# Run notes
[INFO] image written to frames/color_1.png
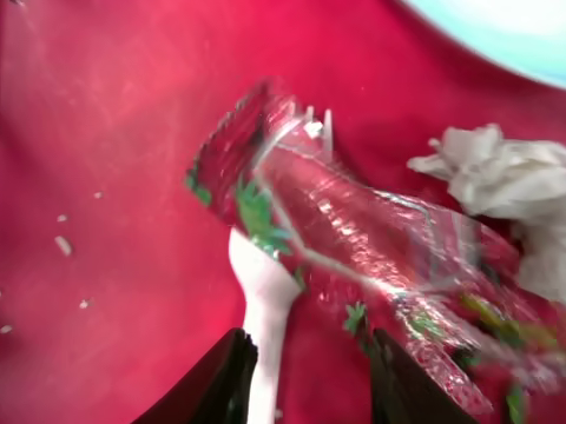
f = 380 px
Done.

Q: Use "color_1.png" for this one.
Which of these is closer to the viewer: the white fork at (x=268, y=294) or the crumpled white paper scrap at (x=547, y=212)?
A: the crumpled white paper scrap
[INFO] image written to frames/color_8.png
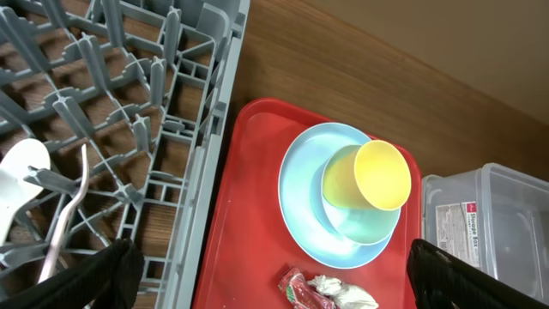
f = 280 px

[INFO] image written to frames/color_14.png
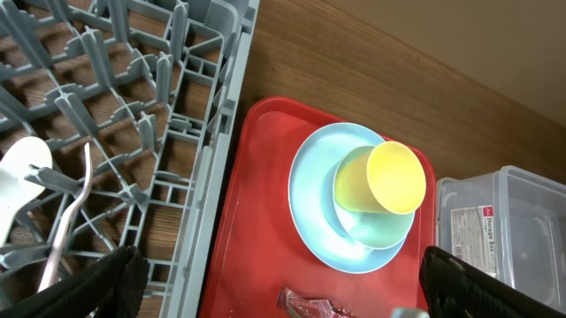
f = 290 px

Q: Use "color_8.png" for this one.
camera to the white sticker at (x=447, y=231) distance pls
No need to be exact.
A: 38 centimeters
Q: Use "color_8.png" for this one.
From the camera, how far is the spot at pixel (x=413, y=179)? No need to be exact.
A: 43 centimeters
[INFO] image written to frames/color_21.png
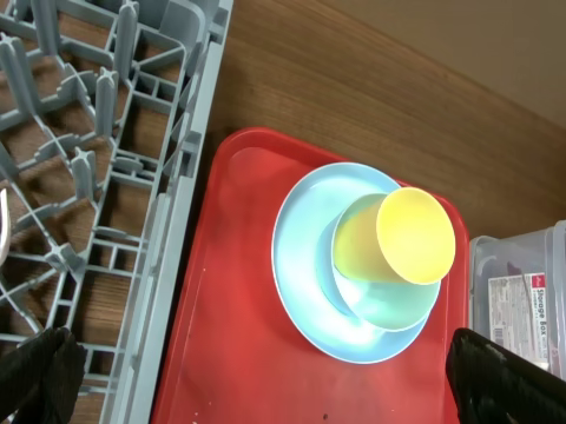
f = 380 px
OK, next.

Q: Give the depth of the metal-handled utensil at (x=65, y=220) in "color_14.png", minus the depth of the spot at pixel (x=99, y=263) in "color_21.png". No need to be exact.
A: -5 centimeters
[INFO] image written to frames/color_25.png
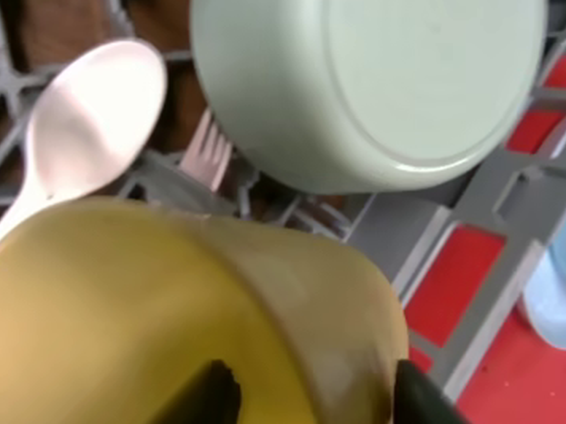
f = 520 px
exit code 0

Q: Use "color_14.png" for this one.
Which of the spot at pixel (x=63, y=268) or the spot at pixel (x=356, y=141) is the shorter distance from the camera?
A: the spot at pixel (x=63, y=268)
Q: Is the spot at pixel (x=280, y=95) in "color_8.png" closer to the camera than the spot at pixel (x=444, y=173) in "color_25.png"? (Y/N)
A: N
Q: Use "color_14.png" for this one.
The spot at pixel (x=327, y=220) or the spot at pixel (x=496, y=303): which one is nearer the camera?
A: the spot at pixel (x=496, y=303)
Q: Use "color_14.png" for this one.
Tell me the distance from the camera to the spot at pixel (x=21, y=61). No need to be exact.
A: 26 centimeters
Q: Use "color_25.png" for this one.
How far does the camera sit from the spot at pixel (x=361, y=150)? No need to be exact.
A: 15 centimeters
